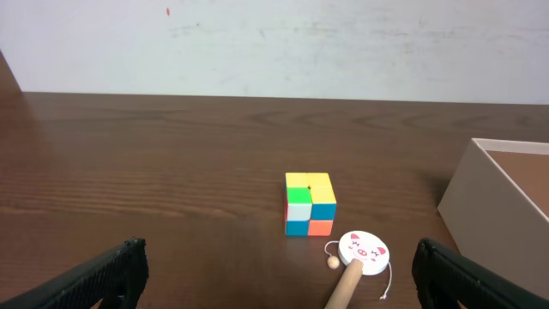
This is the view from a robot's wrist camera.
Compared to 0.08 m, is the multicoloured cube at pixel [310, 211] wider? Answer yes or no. no
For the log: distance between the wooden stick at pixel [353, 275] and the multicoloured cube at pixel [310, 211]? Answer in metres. 0.071
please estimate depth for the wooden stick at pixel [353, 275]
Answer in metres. 0.256
